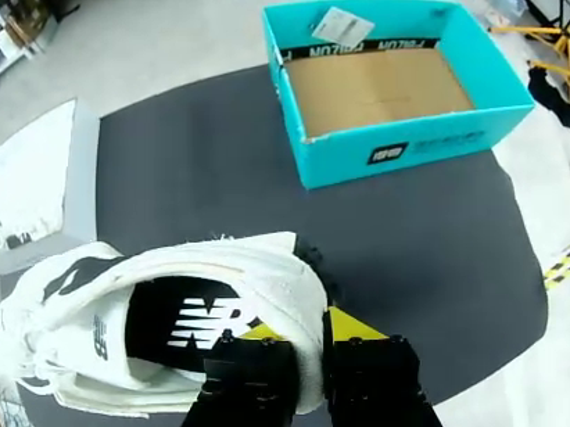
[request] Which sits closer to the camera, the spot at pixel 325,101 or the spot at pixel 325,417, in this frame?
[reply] the spot at pixel 325,417
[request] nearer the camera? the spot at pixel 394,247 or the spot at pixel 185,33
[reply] the spot at pixel 394,247
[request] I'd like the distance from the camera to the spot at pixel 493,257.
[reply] ~42.1 cm
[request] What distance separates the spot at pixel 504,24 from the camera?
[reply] ~147.4 cm
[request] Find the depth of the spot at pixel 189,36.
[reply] ~166.7 cm
